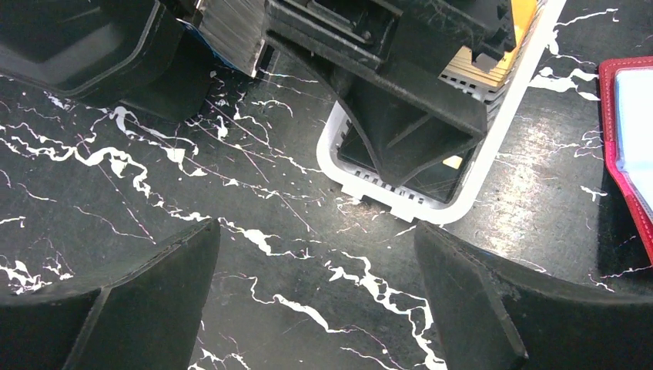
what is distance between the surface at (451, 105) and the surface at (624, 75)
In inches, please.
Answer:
7.1in
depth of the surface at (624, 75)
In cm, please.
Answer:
22.3cm
